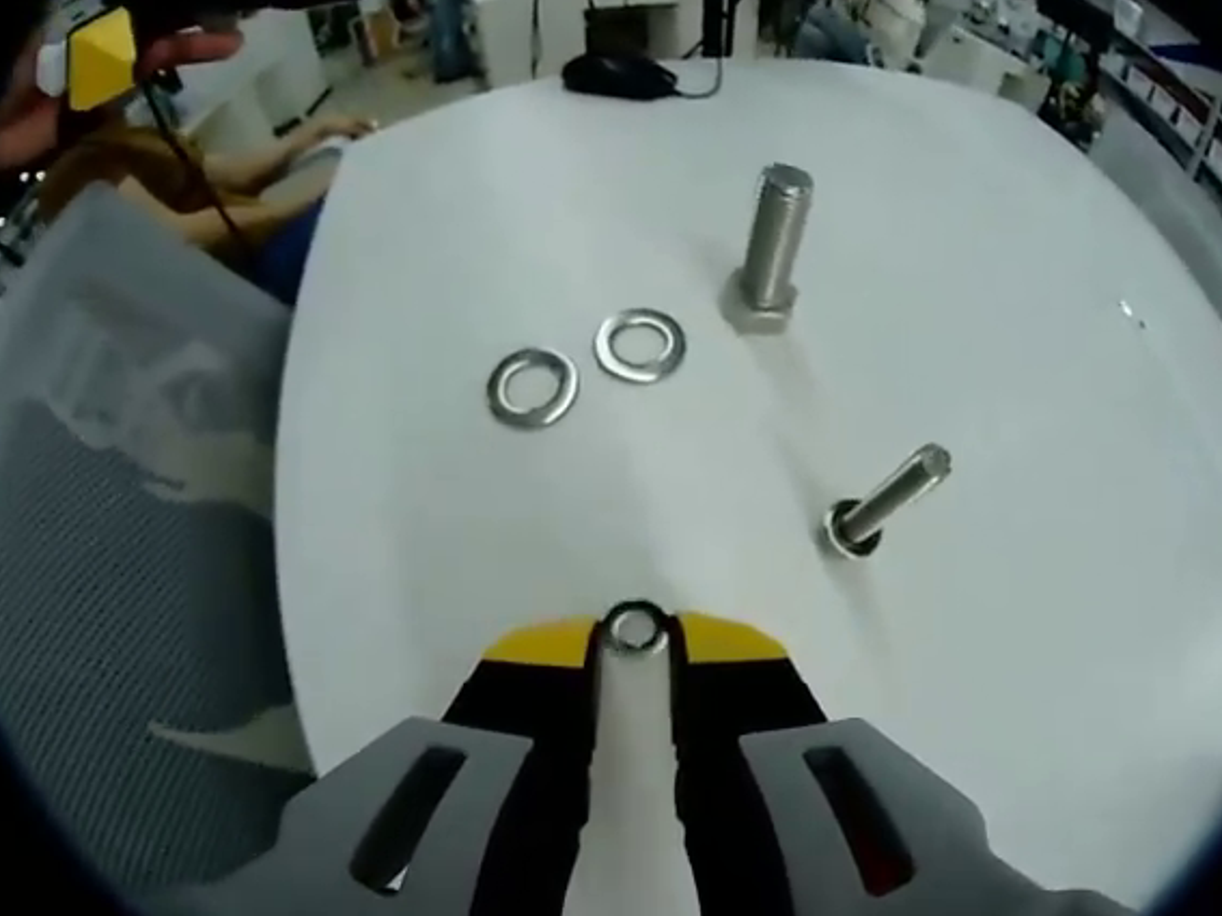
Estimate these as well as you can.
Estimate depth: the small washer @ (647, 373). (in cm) 17.2 cm.
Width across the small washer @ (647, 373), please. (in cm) 3.5 cm.
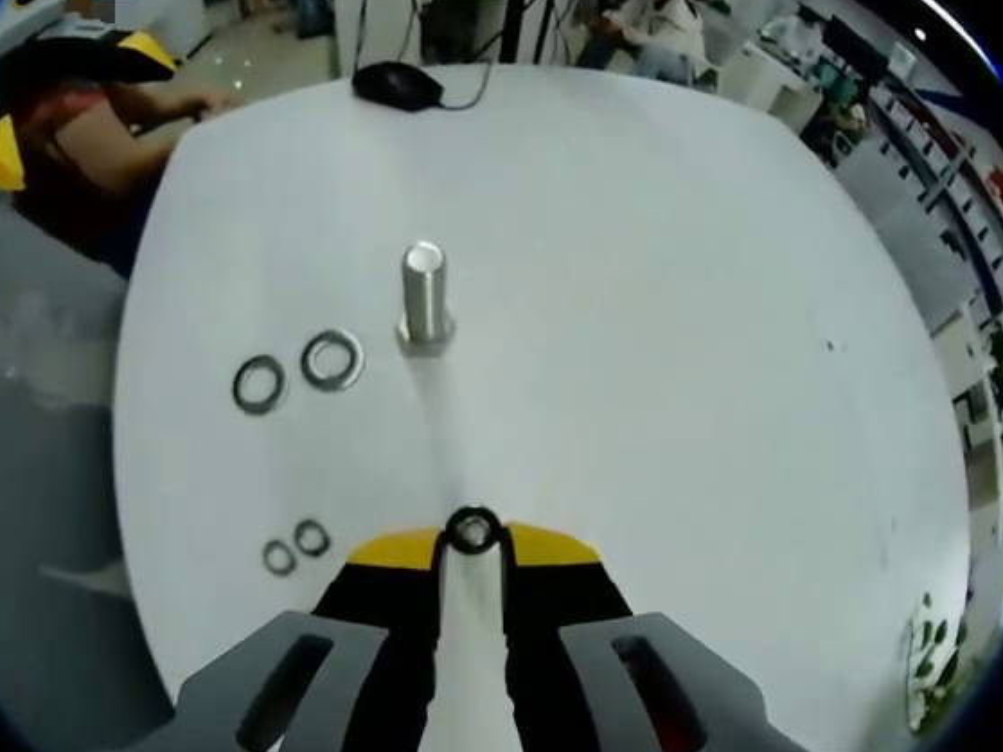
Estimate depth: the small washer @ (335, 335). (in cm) 21.1 cm.
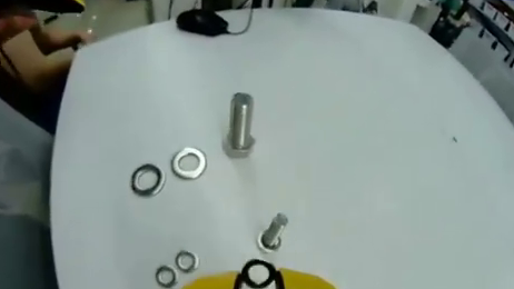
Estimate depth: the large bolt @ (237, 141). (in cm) 22.7 cm.
